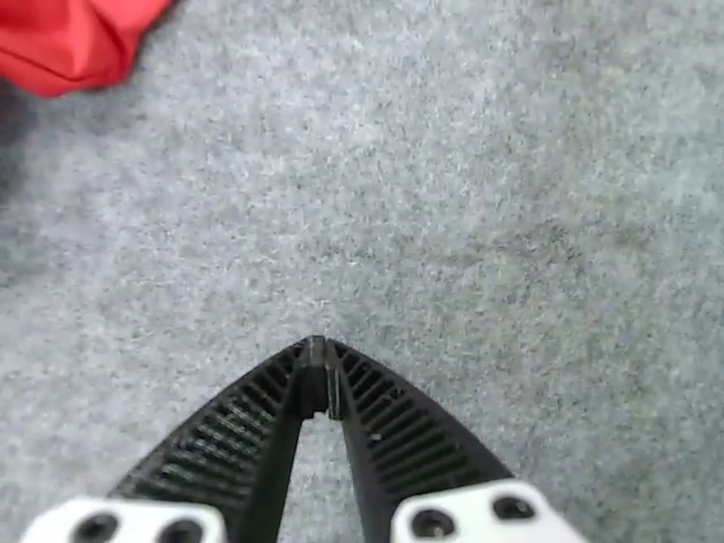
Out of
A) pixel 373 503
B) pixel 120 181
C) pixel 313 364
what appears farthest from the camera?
pixel 120 181

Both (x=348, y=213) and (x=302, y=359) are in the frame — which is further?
(x=348, y=213)

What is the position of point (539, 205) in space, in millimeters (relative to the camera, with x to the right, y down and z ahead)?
(56, -18, 151)

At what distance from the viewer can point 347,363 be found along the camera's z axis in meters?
0.12

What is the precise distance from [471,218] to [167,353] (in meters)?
0.09

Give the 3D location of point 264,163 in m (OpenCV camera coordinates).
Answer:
(-0.024, -0.030, 0.147)

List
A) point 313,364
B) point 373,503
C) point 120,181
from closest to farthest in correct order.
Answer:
point 373,503
point 313,364
point 120,181

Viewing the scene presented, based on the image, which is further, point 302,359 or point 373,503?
point 302,359

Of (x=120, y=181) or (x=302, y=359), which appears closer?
(x=302, y=359)

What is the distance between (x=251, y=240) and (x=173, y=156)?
0.106 feet

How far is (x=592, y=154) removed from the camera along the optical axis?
0.15 m

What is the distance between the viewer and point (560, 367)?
150mm

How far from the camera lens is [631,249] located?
15.2 cm

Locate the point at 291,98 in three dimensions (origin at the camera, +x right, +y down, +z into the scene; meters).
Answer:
(-0.017, -0.048, 0.148)

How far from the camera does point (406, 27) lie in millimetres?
151

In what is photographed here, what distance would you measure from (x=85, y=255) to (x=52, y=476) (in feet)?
0.20

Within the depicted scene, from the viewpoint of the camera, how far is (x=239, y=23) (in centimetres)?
14.8

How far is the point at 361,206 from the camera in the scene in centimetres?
14.8

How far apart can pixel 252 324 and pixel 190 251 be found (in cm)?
2.7

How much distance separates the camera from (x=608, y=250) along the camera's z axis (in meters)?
0.15

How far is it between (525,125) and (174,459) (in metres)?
0.13

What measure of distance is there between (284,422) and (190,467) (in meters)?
0.02

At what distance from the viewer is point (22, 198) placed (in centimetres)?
14.3
